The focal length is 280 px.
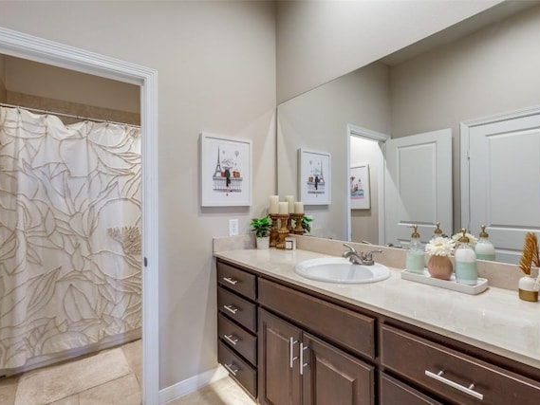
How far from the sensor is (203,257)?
195cm

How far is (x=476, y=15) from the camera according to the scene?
4.00ft

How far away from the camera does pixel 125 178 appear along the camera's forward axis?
2.59 meters

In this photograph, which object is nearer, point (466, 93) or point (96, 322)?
point (466, 93)

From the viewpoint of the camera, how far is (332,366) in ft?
3.65

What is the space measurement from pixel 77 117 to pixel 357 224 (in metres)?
2.45

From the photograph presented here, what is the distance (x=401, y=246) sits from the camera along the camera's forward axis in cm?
153

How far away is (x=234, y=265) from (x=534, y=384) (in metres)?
1.41

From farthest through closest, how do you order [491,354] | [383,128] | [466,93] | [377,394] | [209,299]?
[209,299]
[383,128]
[466,93]
[377,394]
[491,354]

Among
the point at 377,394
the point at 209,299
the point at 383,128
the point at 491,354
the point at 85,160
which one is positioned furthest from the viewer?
the point at 85,160

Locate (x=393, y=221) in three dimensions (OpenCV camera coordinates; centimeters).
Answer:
(70, 11, 158)

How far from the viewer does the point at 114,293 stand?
2.52 m

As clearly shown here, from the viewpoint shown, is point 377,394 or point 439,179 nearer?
point 377,394

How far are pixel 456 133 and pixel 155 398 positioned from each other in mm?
2237

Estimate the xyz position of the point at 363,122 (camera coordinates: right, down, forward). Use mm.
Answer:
(571, -487, 1721)

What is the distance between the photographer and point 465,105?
126 centimetres

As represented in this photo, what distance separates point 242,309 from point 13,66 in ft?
8.99

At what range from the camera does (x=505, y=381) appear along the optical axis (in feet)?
2.21

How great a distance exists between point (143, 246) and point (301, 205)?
1099 mm

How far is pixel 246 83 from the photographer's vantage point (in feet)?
7.11

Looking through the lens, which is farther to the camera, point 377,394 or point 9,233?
point 9,233

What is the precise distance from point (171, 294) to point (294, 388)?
3.11 feet

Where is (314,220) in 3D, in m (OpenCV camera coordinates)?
(0.33, 0.14, 2.11)
